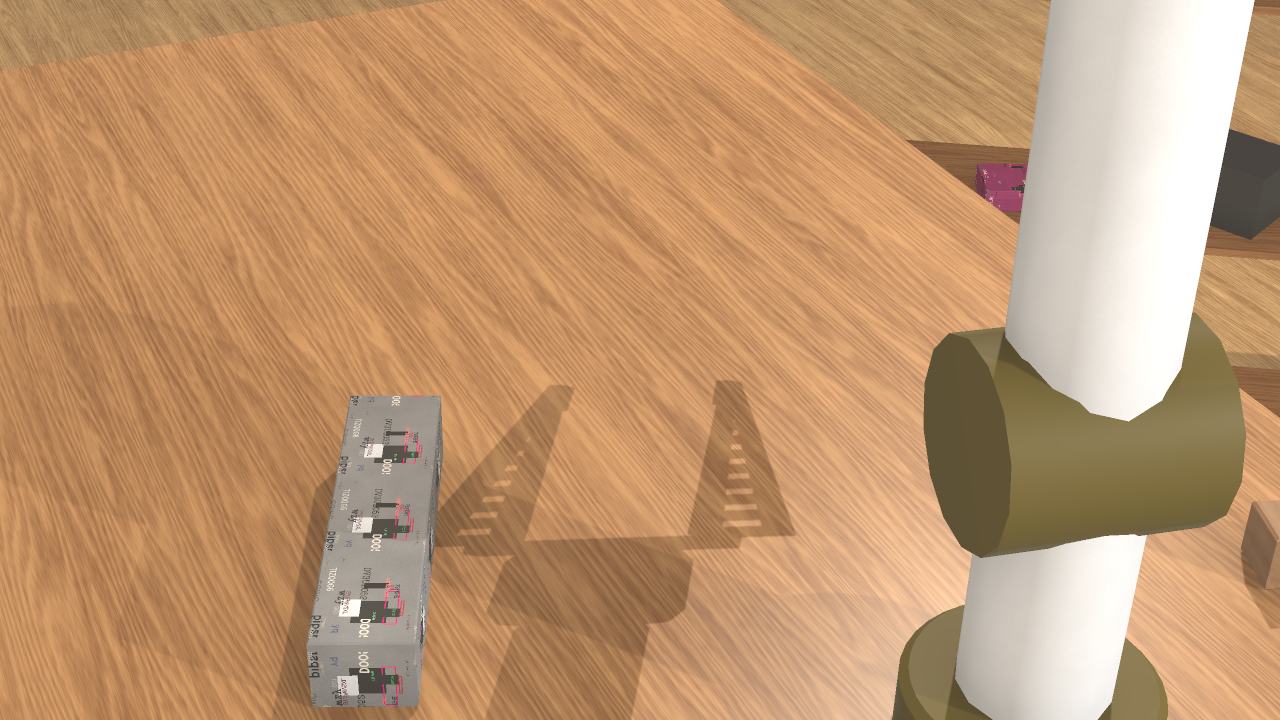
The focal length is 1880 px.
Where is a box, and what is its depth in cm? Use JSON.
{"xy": [378, 555], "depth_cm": 84.9}
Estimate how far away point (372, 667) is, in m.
0.807
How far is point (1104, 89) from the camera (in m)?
0.620
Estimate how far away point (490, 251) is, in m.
1.161
